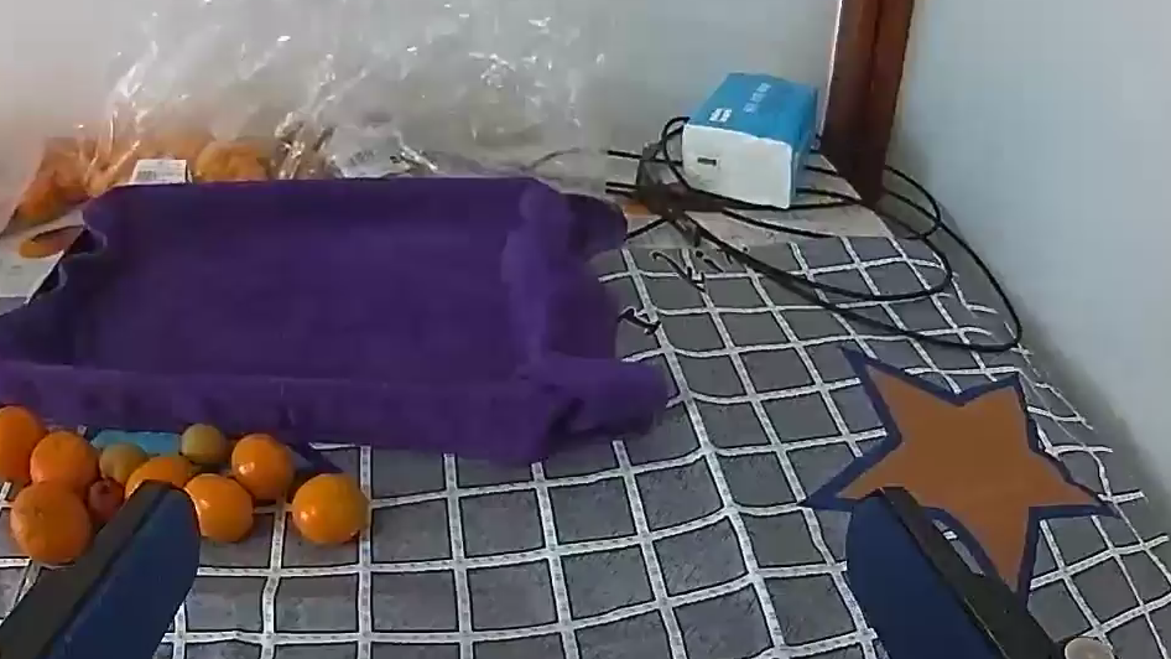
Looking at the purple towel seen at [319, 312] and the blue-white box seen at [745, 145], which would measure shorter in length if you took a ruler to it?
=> the blue-white box
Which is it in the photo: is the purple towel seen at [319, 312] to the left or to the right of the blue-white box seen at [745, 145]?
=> left
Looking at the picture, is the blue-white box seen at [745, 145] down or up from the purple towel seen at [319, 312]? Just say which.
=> up
